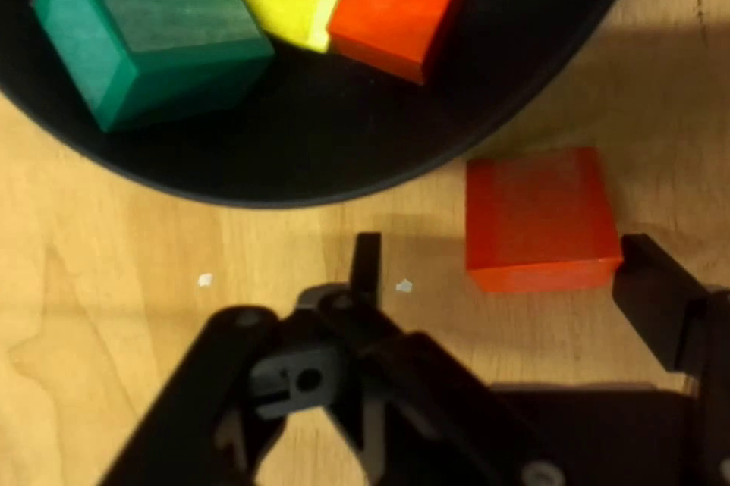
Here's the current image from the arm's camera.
> In a mirror-image copy of this photo, is the red block located at (542,233) to the right or left of the yellow block located at (292,10)?
left
> If a cover slid in from the right edge of the image, would the red block located at (542,233) be hidden before or after the green block located at (160,43)?
before
> In OpenGL-style texture coordinates with v = 0 at the bottom of the image, which has the greater v, the green block located at (160,43) or the red block located at (542,233)?
the green block
> If this image were displayed mirrored, would the green block located at (160,43) show up on the right or left half?
right
